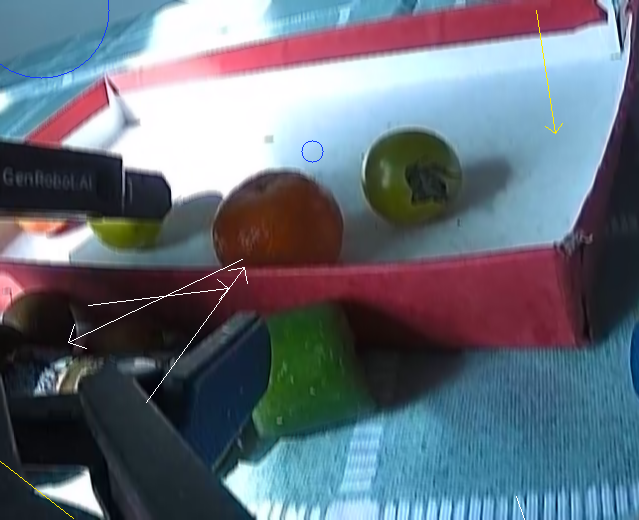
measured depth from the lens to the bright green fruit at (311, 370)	18.5cm.
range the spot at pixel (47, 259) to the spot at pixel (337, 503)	21.9cm.
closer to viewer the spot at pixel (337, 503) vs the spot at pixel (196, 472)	The spot at pixel (196, 472).
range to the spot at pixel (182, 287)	22.9cm.
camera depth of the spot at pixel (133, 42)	67.5cm.
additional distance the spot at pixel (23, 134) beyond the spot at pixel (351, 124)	19.7cm.
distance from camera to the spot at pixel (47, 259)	34.3cm.
